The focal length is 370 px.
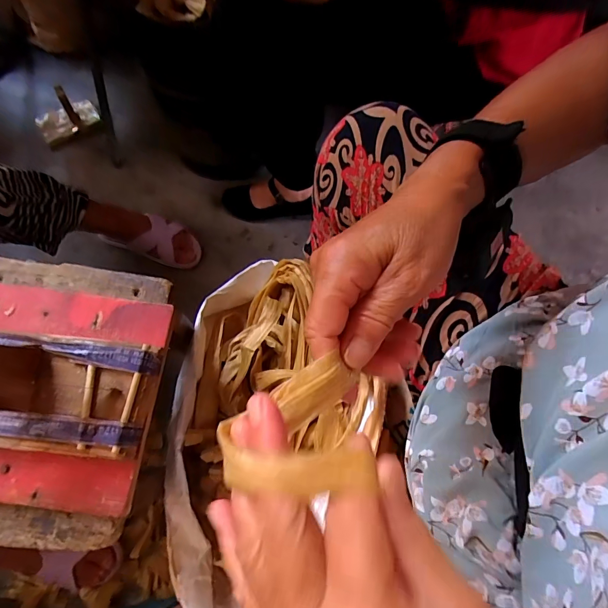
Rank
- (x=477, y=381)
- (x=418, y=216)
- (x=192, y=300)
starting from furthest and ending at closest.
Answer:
(x=192, y=300) → (x=477, y=381) → (x=418, y=216)

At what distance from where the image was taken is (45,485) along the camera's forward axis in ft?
0.93

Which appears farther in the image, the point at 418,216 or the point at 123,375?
the point at 123,375

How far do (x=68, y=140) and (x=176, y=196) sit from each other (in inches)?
11.38

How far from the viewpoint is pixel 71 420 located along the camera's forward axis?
0.906 feet

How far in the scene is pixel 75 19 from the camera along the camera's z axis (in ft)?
2.32

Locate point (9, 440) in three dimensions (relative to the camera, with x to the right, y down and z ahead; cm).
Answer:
(-21.5, 10.0, 27.3)

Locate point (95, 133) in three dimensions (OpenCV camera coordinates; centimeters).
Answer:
(-48.2, -39.3, 86.2)

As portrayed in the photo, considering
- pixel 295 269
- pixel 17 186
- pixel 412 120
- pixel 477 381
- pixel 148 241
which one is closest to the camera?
pixel 477 381

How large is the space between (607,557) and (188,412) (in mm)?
377

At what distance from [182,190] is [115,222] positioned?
18.0cm

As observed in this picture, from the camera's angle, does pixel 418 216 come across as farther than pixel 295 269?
No

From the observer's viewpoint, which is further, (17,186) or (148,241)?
(148,241)

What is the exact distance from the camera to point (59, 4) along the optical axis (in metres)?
0.71

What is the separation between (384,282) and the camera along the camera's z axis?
0.20 meters

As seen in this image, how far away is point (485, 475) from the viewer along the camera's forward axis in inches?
11.11

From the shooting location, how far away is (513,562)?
0.863 feet

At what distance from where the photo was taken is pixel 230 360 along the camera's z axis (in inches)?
18.47

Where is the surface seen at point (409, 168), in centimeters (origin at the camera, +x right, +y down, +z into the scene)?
(10.9, -14.0, 38.3)

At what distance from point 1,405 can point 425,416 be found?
0.33m

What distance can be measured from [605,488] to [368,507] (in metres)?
0.17

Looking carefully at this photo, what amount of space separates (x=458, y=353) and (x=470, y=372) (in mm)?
28

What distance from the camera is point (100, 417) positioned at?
0.28 metres
